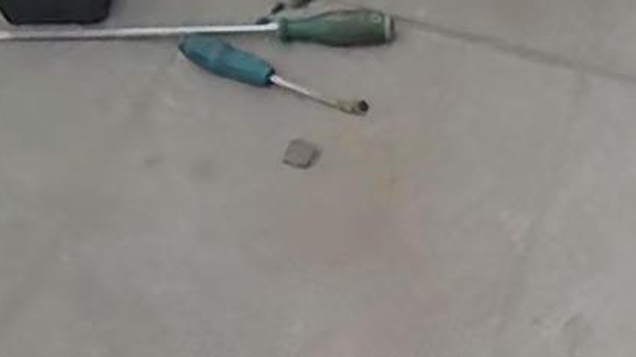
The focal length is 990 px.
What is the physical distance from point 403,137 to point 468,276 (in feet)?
0.542

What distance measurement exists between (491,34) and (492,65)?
0.141ft

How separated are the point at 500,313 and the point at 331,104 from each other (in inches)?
10.67

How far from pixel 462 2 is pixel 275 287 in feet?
1.301

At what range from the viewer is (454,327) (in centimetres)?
83.2

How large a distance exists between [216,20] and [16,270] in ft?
1.095

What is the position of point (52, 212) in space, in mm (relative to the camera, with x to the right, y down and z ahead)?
(-242, 30, 930)

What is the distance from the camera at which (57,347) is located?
33.77 inches

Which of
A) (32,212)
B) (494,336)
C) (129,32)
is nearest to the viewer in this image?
(494,336)

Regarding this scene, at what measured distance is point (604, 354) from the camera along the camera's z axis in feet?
2.679

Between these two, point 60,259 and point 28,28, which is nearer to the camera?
point 60,259

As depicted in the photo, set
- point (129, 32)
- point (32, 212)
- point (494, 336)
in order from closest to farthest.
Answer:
point (494, 336)
point (32, 212)
point (129, 32)

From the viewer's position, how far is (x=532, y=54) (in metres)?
0.998

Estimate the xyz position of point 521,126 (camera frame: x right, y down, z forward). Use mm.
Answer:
(199, -51, 957)

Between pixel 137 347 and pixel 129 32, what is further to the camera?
pixel 129 32

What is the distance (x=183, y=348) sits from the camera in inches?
33.16

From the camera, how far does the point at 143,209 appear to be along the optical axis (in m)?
0.917

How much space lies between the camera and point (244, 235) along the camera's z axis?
2.976ft

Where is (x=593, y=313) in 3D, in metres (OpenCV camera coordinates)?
(0.235, 0.115, 0.834)

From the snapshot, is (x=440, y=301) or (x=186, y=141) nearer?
(x=440, y=301)

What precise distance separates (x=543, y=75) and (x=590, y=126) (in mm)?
75

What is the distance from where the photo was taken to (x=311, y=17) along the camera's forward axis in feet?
3.359

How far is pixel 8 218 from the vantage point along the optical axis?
0.934 meters
